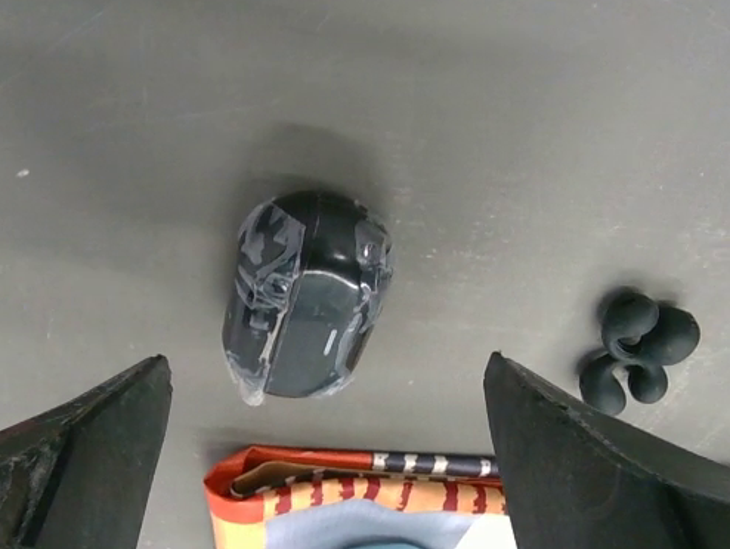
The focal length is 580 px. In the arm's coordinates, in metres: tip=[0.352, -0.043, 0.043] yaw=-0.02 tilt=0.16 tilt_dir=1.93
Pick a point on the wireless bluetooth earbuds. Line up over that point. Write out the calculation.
Wireless bluetooth earbuds: at (639, 349)
Where the gripper would land: (329, 358)
Gap right in the picture ≈ 0.091 m
Gap up in the picture ≈ -0.012 m
Picture right, in the arm's axes = (cos(yaw), sin(yaw)) = (cos(-0.02), sin(-0.02)) = (1.000, -0.020)
Picture up, in the arm's axes = (-sin(yaw), cos(yaw)) = (0.020, 1.000)
Move = gap right × picture right + gap up × picture up = 0.091 × (1.000, -0.020) + (-0.012) × (0.020, 1.000) = (0.091, -0.014) m
Goal = tip + move = (0.352, -0.043) + (0.091, -0.014) = (0.443, -0.057) m
Distance to move = √(0.091² + (-0.014)²) = 0.092 m
Already lined up (within 0.02 m)? 0.092 ≥ 0.02, so no
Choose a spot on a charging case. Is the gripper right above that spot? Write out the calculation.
Charging case: at (306, 293)
Where the gripper would land: (329, 358)
Gap right in the picture ≈ -0.005 m
Gap up in the picture ≈ 0.023 m
Picture right, in the arm's axes = (cos(yaw), sin(yaw)) = (cos(-0.02), sin(-0.02)) = (1.000, -0.020)
Picture up, in the arm's axes = (-sin(yaw), cos(yaw)) = (0.020, 1.000)
Move = gap right × picture right + gap up × picture up = -0.005 × (1.000, -0.020) + 0.023 × (0.020, 1.000) = (-0.005, 0.023) m
Goal = tip + move = (0.352, -0.043) + (-0.005, 0.023) = (0.347, -0.020) m
Distance to move = √((-0.005)² + 0.023²) = 0.024 m
Lined up (within 0.02 m)? 0.024 ≥ 0.02, so no
